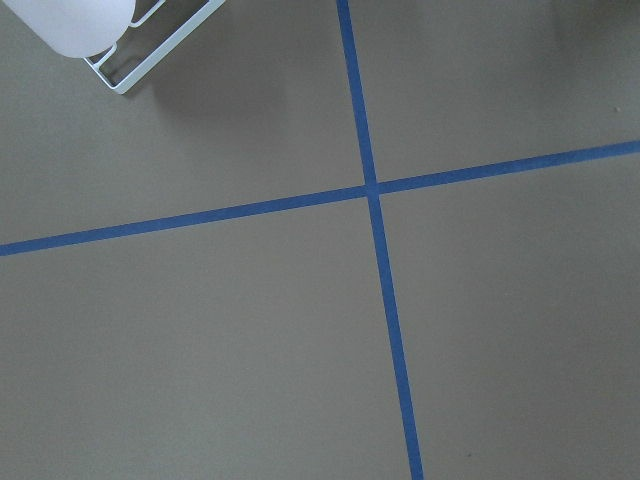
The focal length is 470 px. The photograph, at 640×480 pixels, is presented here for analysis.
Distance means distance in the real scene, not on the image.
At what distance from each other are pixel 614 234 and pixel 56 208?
47.4 cm

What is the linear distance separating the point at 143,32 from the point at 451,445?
43.9 cm

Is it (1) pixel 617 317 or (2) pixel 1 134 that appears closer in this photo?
(1) pixel 617 317

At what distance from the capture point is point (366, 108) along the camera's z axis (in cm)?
39.2

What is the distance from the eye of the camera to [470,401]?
1.254ft

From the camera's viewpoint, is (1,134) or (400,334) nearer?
(400,334)

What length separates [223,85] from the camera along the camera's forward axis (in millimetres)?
402

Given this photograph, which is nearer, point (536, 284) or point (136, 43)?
point (536, 284)

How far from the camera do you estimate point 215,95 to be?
0.40 metres

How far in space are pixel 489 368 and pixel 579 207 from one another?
150 mm

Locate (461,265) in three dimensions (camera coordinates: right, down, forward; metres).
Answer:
(0.116, 0.019, 0.384)

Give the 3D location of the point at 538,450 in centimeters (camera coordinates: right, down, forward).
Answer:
(17.7, 16.9, 37.8)

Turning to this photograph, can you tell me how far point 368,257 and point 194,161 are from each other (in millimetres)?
171

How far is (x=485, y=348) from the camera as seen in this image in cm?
38.2

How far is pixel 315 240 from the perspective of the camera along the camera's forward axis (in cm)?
39.4

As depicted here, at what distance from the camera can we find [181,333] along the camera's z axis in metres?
0.40

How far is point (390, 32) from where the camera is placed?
0.39m

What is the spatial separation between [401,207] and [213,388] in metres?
0.22

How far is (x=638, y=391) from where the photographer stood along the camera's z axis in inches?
14.66

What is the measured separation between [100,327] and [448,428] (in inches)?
12.17

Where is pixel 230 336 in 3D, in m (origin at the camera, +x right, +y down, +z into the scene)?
(-0.077, 0.080, 0.398)
